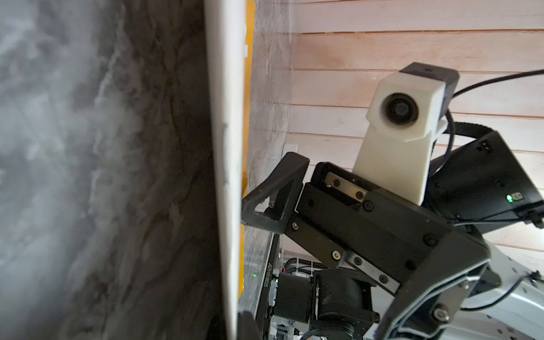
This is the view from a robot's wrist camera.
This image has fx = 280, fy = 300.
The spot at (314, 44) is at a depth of 0.564 m.
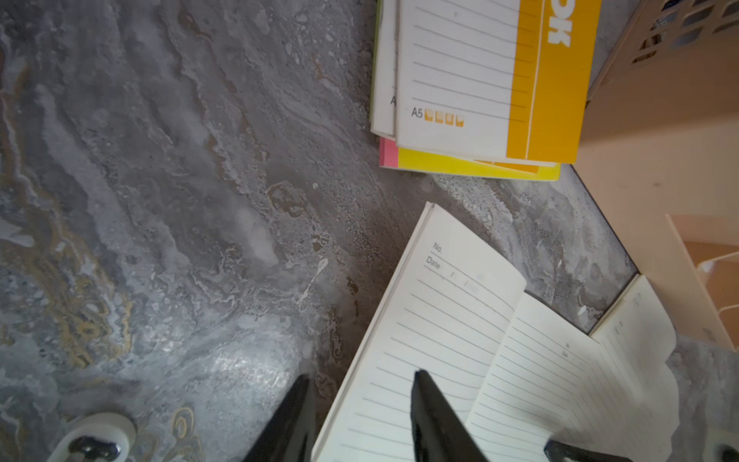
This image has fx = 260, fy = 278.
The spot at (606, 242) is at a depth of 0.256 m.
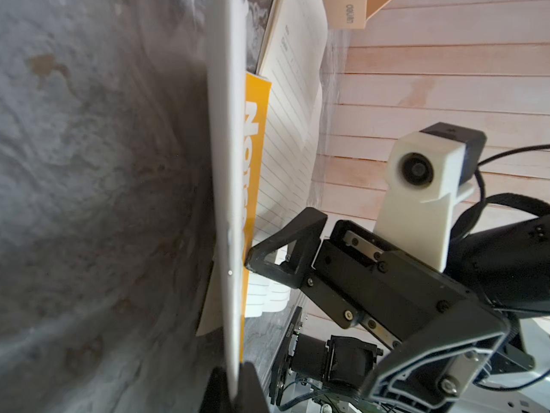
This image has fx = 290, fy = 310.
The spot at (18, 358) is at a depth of 0.058 m.
